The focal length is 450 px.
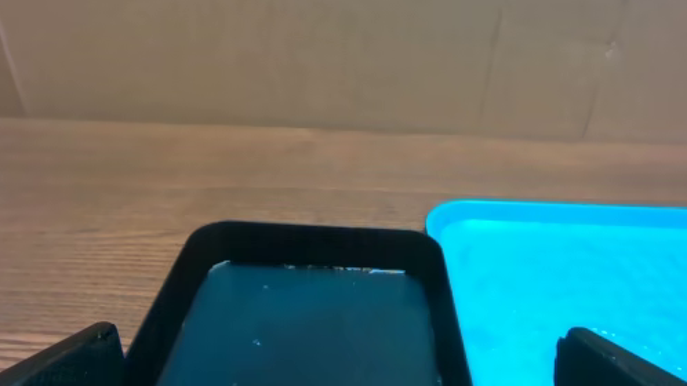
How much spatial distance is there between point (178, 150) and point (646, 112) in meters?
0.610

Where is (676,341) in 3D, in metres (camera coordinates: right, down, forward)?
(0.229, 0.102, 0.307)

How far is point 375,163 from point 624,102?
0.350m

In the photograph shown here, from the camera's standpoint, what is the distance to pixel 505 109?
601 millimetres

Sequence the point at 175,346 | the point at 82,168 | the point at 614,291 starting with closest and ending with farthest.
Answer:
the point at 175,346 → the point at 614,291 → the point at 82,168

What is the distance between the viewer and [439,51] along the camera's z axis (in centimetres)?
56.6

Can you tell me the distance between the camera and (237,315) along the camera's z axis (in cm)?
31.0

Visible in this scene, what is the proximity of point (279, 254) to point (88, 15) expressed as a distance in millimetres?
441

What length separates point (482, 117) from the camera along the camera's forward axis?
608mm

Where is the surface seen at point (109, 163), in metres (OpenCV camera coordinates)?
(-0.267, -0.034, 0.508)

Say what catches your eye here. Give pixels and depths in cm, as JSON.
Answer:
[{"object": "tray", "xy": [615, 299], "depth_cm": 34.0}]

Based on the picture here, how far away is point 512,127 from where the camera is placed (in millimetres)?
613

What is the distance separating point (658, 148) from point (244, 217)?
540 millimetres

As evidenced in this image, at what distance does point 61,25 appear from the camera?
57.1cm

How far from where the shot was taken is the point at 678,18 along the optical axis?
0.535 metres

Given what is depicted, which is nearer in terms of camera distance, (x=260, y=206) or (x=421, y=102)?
(x=260, y=206)

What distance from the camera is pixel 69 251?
372mm

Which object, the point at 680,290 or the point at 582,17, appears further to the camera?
the point at 582,17
